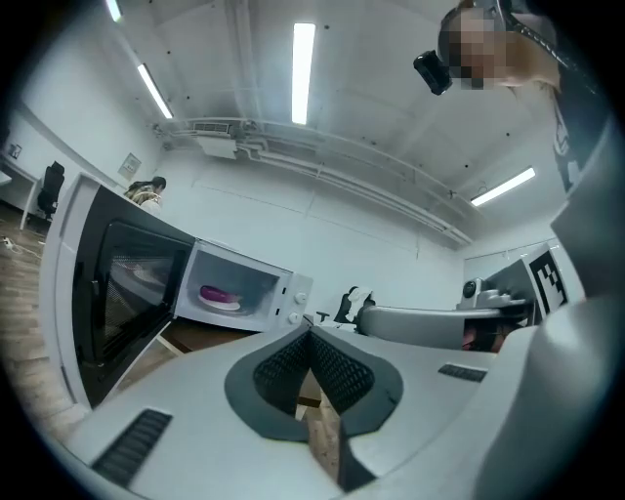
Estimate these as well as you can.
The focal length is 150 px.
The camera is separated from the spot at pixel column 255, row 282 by 59.2 centimeters.
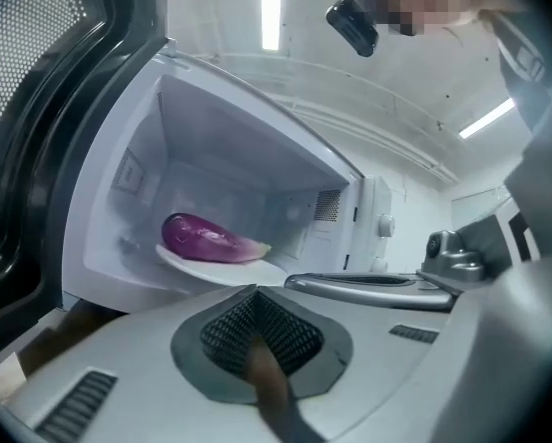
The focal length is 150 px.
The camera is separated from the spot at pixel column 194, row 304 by 7.3 centimeters.
